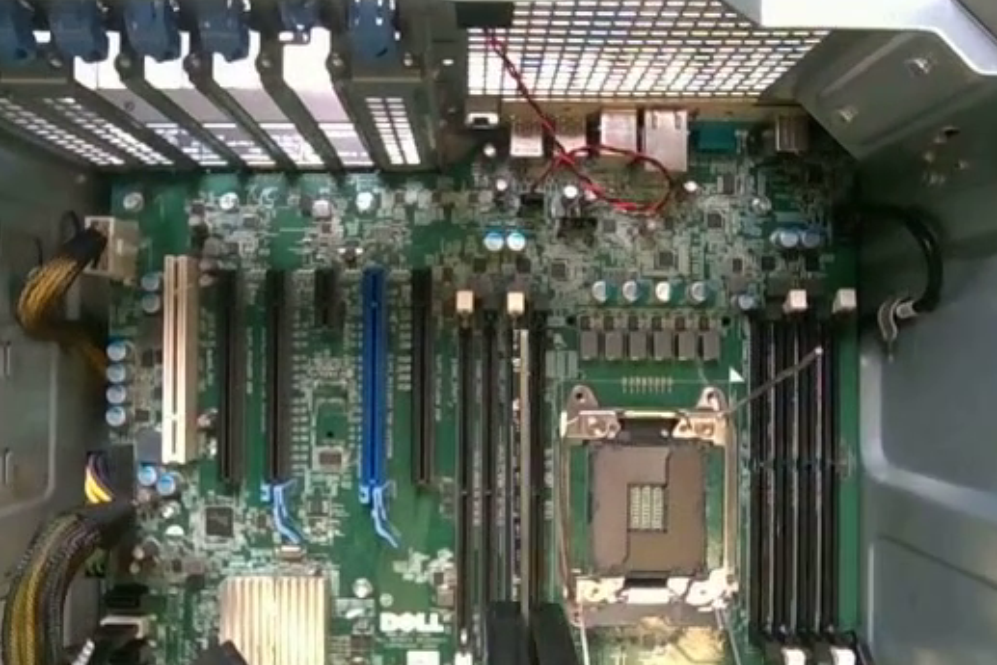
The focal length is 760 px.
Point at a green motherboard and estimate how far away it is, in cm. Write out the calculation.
Position in the image: (477, 386)
Opposite edges: (110, 423), (855, 423)
Span in pixels = 855 - 110 = 745 px
Actual span: about 31.5 cm
Depth = focal length * actual span / span in pixels = 760 * 31.5 / 745 = 32.1 cm
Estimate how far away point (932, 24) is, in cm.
19.0
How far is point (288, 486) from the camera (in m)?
0.317
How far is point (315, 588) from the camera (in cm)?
31.7
